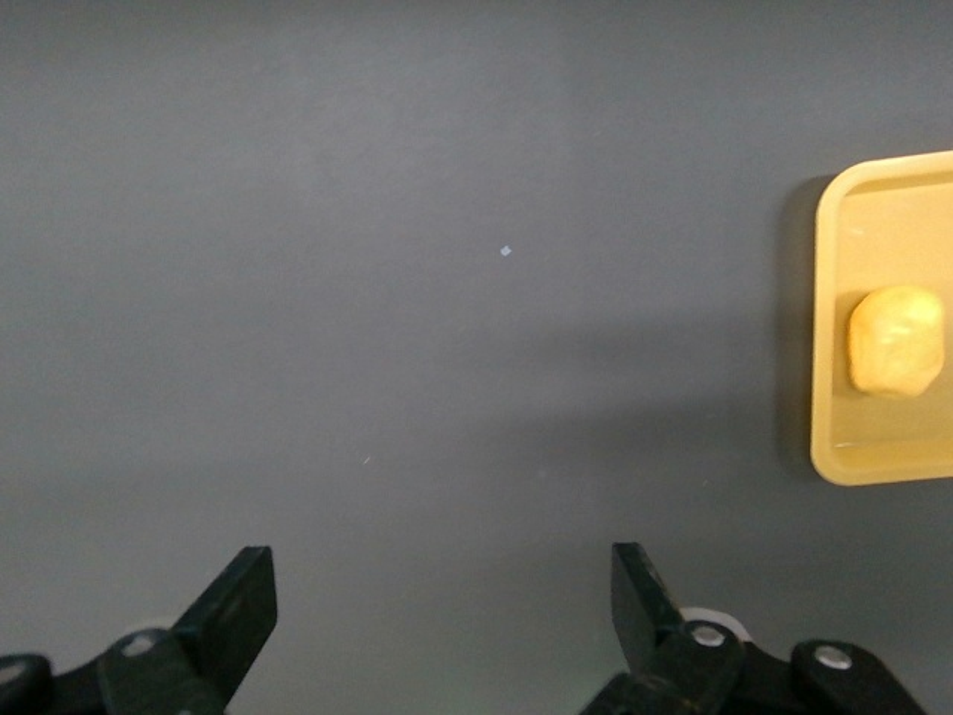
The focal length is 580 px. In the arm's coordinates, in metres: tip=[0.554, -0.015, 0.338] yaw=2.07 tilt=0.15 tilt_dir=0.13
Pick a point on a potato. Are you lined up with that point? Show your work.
Potato: pixel (894, 340)
Spot straight below the gripper: (490, 344)
Error right in the image: about 0.315 m
Error up in the image: about 0.007 m
Image right, in the arm's axes = (cos(yaw), sin(yaw)) = (cos(2.07), sin(2.07)) = (-0.479, 0.878)
Image up, in the arm's axes = (-sin(yaw), cos(yaw)) = (-0.878, -0.479)
Move = error right * image right + error up * image up = 0.315 * (-0.479, 0.878) + 0.007 * (-0.878, -0.479) = (-0.157, 0.273) m
New position = tip + move = (0.554, -0.015) + (-0.157, 0.273) = (0.397, 0.258) m
Distance to move = sqrt((-0.157)^2 + 0.273^2) = 0.315 m
Lined up (within 0.02 m)? 0.315 >= 0.02, so no
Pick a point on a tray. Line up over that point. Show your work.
Tray: pixel (834, 298)
Spot straight below the gripper: (490, 344)
Error right in the image: about 0.276 m
Error up in the image: about 0.039 m
Image right, in the arm's axes = (cos(yaw), sin(yaw)) = (cos(2.07), sin(2.07)) = (-0.479, 0.878)
Image up, in the arm's axes = (-sin(yaw), cos(yaw)) = (-0.878, -0.479)
Move = error right * image right + error up * image up = 0.276 * (-0.479, 0.878) + 0.039 * (-0.878, -0.479) = (-0.166, 0.224) m
New position = tip + move = (0.554, -0.015) + (-0.166, 0.224) = (0.388, 0.209) m
Distance to move = sqrt((-0.166)^2 + 0.224^2) = 0.279 m
Lined up before moving (within 0.02 m)? 0.279 >= 0.02, so no
